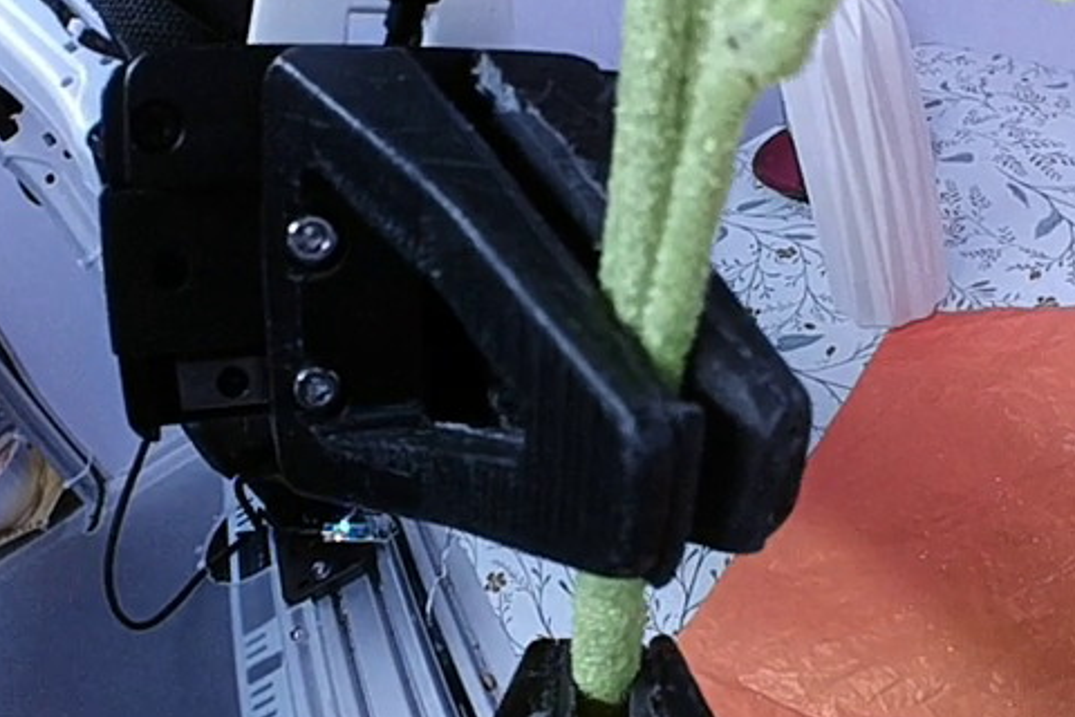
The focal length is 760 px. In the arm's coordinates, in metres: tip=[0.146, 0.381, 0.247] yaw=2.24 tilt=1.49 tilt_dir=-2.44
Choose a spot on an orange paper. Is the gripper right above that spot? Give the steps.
Orange paper: at (1038, 550)
Spot straight below the gripper: (600, 667)
Error right in the picture ≈ 0.130 m
Error up in the picture ≈ 0.133 m
Picture right, in the arm's axes = (cos(yaw), sin(yaw)) = (cos(2.24), sin(2.24)) = (-0.620, 0.784)
Picture up, in the arm's axes = (-sin(yaw), cos(yaw)) = (-0.784, -0.620)
Move = error right · picture right + error up · picture up = 0.130 · (-0.620, 0.784) + 0.133 · (-0.784, -0.620) = (-0.185, 0.019) m
Target = tip + move = (0.146, 0.381) + (-0.185, 0.019) = (-0.039, 0.400) m
Length of the move = √((-0.185)² + 0.019²) = 0.186 m
Lined up (within 0.02 m)? 0.186 ≥ 0.02, so no
